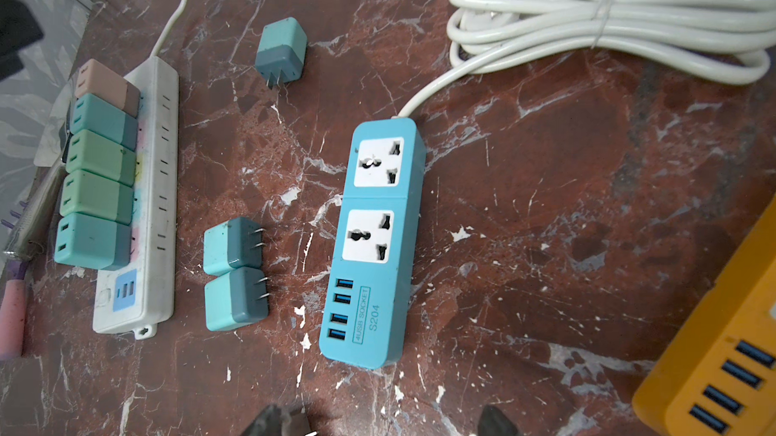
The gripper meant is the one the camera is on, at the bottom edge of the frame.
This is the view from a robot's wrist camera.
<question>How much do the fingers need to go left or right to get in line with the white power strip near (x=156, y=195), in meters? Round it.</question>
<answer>left by 0.24</answer>
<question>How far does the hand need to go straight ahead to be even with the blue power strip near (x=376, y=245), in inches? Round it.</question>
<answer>4</answer>
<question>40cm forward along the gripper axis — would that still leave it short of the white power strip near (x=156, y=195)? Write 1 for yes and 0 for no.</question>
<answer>0</answer>
